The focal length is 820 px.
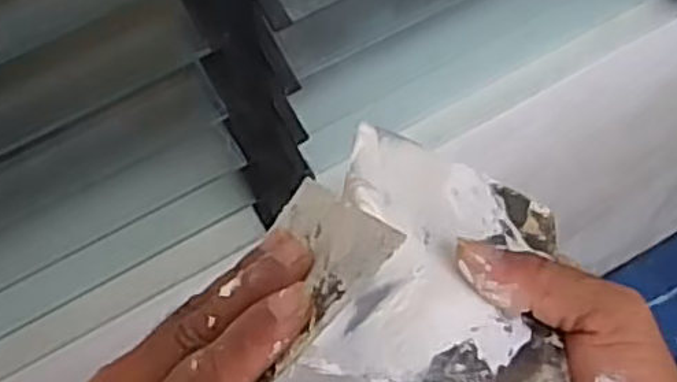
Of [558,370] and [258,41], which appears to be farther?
[258,41]

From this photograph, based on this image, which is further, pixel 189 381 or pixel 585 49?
pixel 585 49

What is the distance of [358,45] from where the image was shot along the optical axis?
76.2 cm

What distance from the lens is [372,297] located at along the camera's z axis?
0.282 metres

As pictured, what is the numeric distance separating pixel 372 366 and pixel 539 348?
0.071m

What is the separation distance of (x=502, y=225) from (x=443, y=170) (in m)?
0.037

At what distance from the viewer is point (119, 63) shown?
2.483ft

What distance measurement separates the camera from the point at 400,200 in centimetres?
33.3

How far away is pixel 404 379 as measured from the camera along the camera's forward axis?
258mm

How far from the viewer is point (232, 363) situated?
257mm

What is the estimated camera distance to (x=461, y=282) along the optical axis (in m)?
0.302

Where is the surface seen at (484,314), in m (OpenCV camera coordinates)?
(0.053, 0.044, 0.295)

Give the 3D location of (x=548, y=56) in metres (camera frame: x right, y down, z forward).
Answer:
(0.262, -0.167, 1.026)

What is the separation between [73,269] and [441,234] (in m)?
0.683

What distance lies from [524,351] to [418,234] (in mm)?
60

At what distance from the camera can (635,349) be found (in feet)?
0.926

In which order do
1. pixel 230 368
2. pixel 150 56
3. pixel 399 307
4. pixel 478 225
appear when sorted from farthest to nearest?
pixel 150 56 > pixel 478 225 > pixel 399 307 > pixel 230 368

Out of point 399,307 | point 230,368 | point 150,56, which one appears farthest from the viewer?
point 150,56

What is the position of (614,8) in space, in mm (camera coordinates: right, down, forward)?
(349, -230, 1040)

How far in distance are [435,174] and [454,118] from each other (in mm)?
651

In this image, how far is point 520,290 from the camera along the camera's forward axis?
29.1 centimetres

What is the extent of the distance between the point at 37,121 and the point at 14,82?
0.050 m

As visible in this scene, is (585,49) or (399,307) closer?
(399,307)
